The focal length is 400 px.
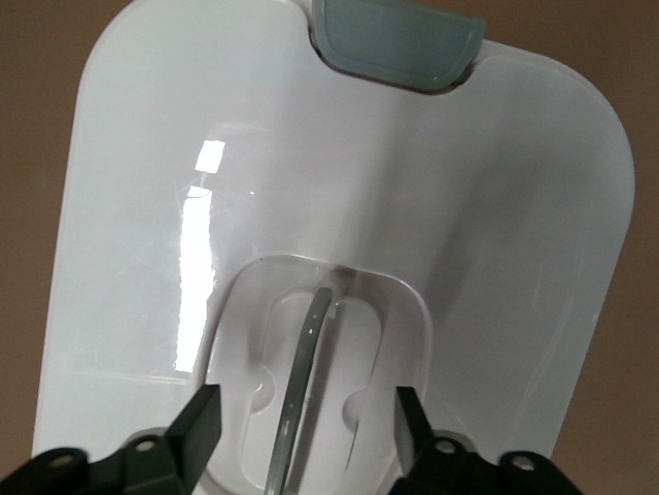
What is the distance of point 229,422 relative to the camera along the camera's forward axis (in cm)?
19.8

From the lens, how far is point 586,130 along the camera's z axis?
18.5 centimetres

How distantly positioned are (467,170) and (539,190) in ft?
0.119

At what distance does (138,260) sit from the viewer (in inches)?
7.55

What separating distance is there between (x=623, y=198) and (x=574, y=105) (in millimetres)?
52

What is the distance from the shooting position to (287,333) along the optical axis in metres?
0.193

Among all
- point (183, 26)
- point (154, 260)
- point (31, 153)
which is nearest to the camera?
point (183, 26)

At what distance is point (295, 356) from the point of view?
0.187 m

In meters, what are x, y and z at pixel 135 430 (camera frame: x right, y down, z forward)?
(-0.098, 0.088, 0.196)

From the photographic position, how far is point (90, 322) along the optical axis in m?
0.188

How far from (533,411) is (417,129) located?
15.8cm

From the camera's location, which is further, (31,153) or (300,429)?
(31,153)

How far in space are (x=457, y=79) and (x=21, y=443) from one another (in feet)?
1.429

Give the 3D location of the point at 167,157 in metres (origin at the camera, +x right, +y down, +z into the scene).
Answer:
(-0.077, -0.044, 0.185)

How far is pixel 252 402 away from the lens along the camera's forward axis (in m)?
0.198

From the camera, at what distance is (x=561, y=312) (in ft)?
0.663

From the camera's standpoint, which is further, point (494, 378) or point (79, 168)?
point (494, 378)
